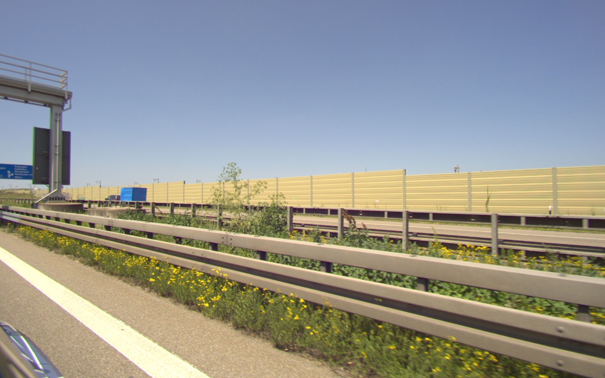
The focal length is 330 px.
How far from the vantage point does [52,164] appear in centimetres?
1558

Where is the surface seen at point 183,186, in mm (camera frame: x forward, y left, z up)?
(50486, 18430, 442)

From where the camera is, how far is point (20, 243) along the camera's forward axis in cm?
936

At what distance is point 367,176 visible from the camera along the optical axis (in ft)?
99.5

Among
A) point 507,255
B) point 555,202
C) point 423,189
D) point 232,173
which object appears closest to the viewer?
point 507,255

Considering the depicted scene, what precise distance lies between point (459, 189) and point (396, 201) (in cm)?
512

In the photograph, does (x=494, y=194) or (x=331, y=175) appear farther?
(x=331, y=175)

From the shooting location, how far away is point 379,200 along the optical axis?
1162 inches

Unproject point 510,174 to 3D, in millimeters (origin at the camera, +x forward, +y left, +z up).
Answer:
(23358, -14448, 1017)

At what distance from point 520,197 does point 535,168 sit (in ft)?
6.91

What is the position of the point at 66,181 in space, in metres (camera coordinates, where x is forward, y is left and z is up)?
(16.60, 12.16, 0.39)

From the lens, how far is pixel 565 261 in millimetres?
3957

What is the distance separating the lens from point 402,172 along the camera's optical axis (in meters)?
28.3

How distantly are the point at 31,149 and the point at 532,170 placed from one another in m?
29.4

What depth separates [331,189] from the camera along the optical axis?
3281cm

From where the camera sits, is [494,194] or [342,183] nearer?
[494,194]

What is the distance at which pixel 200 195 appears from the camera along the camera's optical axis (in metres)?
47.5

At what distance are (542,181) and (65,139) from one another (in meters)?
28.6

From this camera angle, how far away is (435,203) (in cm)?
2650

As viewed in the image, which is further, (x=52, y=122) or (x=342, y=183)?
(x=342, y=183)

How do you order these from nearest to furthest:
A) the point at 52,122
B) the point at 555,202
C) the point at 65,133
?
the point at 52,122
the point at 65,133
the point at 555,202

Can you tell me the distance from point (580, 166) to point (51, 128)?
30012 millimetres

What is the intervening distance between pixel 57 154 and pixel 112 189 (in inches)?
2347
